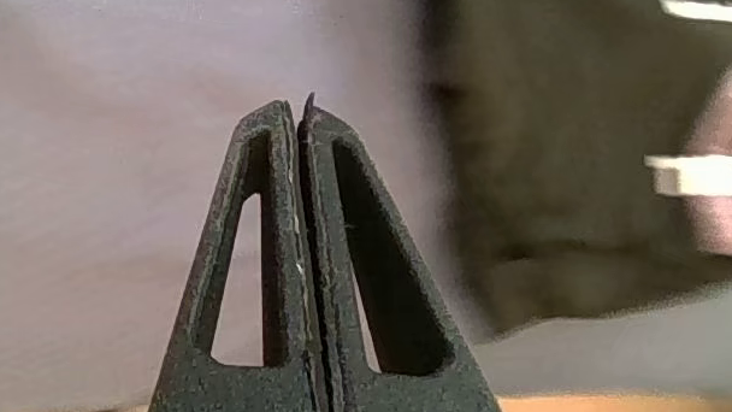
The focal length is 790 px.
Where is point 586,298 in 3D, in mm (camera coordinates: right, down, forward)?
(107, 45, 422)

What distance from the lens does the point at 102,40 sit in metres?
0.307

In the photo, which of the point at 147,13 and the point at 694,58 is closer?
the point at 147,13

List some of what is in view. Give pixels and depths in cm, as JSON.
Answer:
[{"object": "garment", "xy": [585, 72], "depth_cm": 40.3}]

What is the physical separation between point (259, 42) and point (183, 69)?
38 millimetres

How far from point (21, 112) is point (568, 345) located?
1.106 feet

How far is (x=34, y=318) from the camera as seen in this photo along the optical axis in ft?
1.064

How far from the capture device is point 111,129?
12.28 inches

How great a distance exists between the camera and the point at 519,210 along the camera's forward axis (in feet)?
1.301

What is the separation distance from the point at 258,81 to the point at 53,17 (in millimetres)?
92

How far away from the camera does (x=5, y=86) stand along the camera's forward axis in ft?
0.963

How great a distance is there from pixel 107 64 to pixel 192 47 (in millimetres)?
37

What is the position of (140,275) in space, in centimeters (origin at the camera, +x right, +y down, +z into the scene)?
(-9.9, 3.0, 33.4)

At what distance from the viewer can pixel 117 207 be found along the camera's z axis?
0.319 metres

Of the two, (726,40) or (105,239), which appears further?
(726,40)

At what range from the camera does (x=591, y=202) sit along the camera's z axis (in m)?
0.409

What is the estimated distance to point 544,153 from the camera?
392 millimetres
